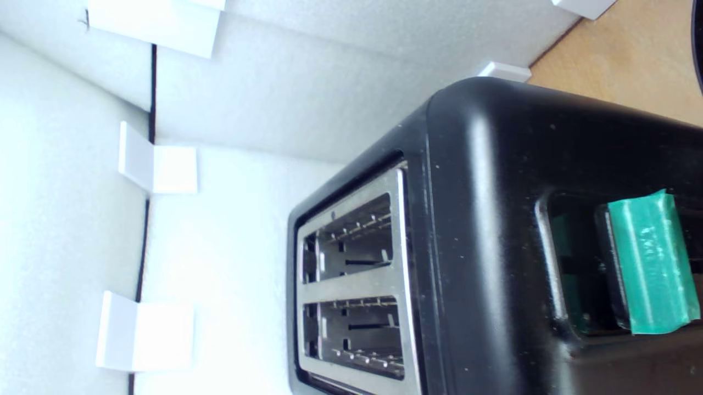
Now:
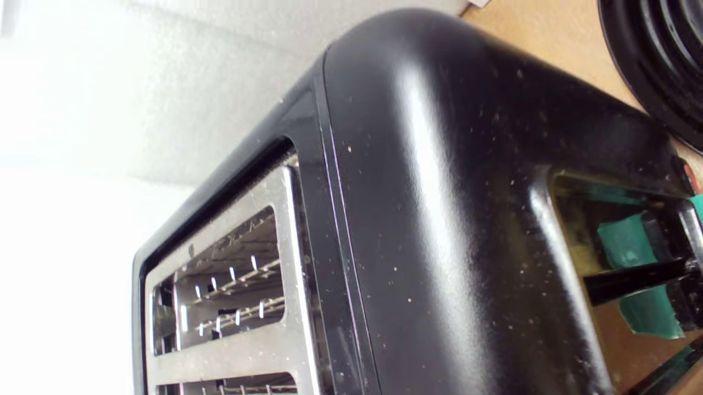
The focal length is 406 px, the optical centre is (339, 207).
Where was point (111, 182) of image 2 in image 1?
[269, 156]
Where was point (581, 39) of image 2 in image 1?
[679, 59]
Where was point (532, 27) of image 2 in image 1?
[639, 41]
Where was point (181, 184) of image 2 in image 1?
[319, 160]
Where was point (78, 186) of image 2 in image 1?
[248, 158]
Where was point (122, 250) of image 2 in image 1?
[275, 207]
